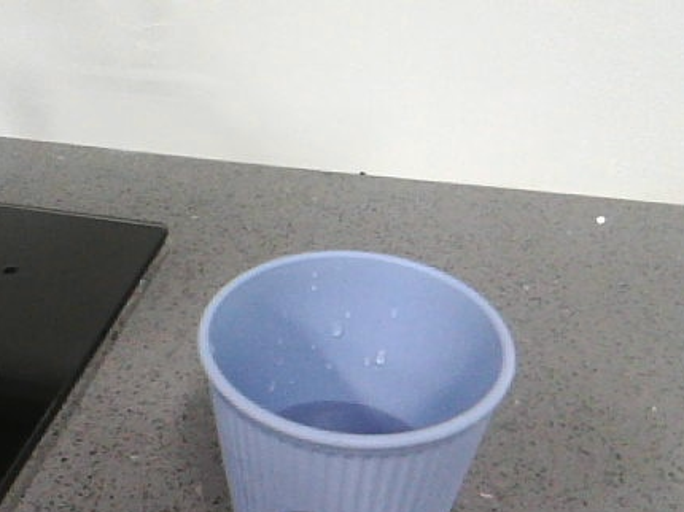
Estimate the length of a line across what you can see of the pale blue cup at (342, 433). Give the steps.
Actual size ≈ 6.7 cm
Edges: (219, 435), (483, 431)
Size in pixels = √((483 - 219)² + (435 - 431)²) = 264 px
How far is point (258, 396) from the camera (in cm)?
24.7
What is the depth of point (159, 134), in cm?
53.9
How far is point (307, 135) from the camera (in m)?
0.519
